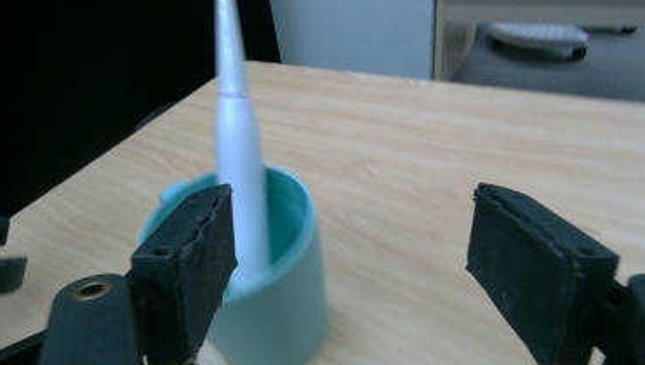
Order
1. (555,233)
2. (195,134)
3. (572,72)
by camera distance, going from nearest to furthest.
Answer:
1. (555,233)
2. (195,134)
3. (572,72)

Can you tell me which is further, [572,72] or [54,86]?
[572,72]

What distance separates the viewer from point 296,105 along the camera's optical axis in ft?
1.534

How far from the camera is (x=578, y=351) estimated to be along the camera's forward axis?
0.070 meters

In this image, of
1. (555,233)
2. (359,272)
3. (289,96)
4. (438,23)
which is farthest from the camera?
(438,23)

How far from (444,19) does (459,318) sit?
1.297 metres

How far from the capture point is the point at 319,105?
460mm

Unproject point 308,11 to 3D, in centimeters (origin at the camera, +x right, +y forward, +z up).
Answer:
(-5.4, 144.7, 65.7)

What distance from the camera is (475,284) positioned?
0.815 feet

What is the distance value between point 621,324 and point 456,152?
12.05 inches

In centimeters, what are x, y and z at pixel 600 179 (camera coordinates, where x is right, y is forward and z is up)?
(22.2, 30.1, 0.2)

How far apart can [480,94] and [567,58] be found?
5.104ft

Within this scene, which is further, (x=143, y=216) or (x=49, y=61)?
(x=49, y=61)

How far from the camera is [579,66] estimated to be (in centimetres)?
156.1

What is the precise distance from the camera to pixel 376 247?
0.283m

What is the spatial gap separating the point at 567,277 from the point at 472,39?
2.003 metres

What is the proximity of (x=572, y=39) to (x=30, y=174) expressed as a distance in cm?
203.0

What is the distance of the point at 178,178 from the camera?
1.268ft

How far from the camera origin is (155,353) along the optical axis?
2.76 inches

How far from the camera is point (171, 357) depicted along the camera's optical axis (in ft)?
0.230

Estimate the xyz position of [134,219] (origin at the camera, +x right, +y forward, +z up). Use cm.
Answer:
(-17.4, 34.8, -3.5)

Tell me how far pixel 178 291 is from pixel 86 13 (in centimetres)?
131.8

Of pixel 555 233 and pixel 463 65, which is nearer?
pixel 555 233
